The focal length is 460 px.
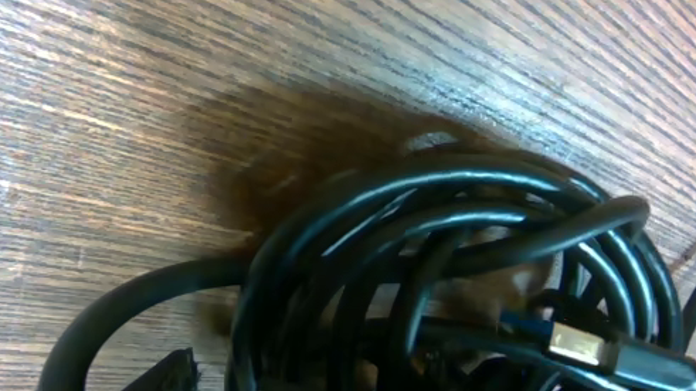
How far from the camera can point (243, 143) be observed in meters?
0.089

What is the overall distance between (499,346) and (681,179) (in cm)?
10.3

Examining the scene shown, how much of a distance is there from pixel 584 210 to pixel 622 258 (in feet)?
0.076

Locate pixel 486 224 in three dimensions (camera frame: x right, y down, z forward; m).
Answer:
(0.027, 0.006, 0.093)

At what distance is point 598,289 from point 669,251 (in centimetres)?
7.7

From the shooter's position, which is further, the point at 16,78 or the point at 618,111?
the point at 618,111

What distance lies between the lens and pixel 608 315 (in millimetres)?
120

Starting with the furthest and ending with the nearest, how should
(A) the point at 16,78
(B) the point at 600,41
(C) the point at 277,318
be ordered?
(B) the point at 600,41 → (C) the point at 277,318 → (A) the point at 16,78

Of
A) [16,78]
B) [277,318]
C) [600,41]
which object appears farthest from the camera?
[600,41]

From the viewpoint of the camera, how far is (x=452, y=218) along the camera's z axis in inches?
3.53

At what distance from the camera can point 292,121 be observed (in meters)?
0.092

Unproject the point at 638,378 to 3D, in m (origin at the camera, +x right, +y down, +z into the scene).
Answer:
(0.062, 0.039, 0.100)

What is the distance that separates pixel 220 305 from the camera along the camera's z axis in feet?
0.336

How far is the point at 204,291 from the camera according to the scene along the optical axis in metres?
0.099

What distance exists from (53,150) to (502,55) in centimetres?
9.4

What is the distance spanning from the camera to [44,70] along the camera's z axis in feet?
0.230

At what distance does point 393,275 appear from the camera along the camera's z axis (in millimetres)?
93

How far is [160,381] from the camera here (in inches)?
2.90

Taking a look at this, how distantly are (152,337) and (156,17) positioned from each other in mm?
67

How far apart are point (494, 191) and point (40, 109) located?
3.34 inches

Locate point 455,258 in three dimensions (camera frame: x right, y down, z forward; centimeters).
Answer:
(2.1, 1.3, 9.3)

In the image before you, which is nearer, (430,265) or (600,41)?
(430,265)

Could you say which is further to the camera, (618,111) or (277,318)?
(618,111)
